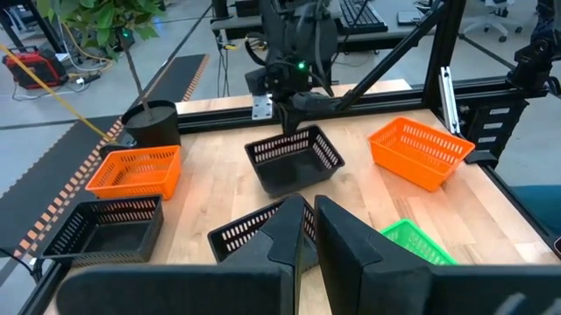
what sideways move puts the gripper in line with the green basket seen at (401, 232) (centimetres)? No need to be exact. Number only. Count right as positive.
16

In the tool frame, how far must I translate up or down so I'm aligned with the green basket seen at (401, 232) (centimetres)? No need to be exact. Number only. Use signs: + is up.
-17

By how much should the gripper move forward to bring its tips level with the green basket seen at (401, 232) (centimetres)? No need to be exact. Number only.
24

